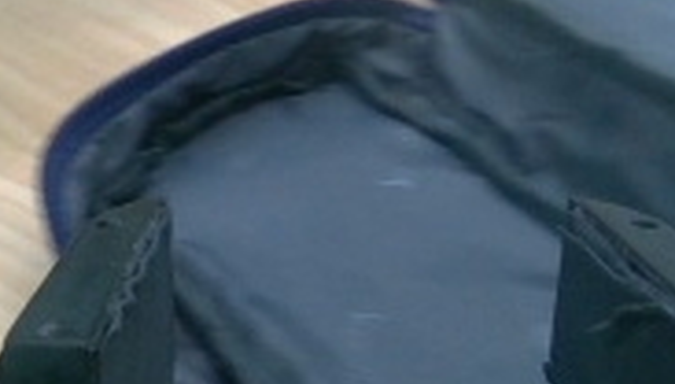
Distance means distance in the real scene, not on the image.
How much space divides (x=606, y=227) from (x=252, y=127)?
0.534ft

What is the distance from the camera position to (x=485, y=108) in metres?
0.237

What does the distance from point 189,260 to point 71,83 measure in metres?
0.107

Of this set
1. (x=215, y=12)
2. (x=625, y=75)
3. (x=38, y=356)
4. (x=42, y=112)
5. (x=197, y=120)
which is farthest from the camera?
(x=215, y=12)

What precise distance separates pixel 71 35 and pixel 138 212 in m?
0.228

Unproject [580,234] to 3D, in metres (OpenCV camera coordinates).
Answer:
(0.028, 0.005, 0.094)

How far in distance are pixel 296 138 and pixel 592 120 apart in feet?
0.272

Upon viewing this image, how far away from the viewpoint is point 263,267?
207 millimetres

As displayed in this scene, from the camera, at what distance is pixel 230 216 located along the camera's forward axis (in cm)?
21.9

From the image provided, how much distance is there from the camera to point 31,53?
11.54 inches

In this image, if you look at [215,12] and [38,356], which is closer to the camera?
[38,356]

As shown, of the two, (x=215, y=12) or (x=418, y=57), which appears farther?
(x=215, y=12)

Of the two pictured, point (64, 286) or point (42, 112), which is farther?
point (42, 112)

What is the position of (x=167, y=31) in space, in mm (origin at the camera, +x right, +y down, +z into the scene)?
(-64, -60, 298)

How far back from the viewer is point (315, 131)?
24.2 cm

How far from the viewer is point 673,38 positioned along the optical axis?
0.227 meters

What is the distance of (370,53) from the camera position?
25.6cm

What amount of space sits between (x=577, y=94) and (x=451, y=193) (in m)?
0.043

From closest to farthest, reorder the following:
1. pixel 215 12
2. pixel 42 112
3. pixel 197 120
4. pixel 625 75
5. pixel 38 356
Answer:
pixel 38 356, pixel 625 75, pixel 197 120, pixel 42 112, pixel 215 12

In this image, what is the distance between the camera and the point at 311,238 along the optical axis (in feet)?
0.702

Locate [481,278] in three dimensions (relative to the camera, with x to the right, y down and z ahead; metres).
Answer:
(0.036, 0.022, 0.204)

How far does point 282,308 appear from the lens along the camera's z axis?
19.8 centimetres

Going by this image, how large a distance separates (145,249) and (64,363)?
2.2 centimetres
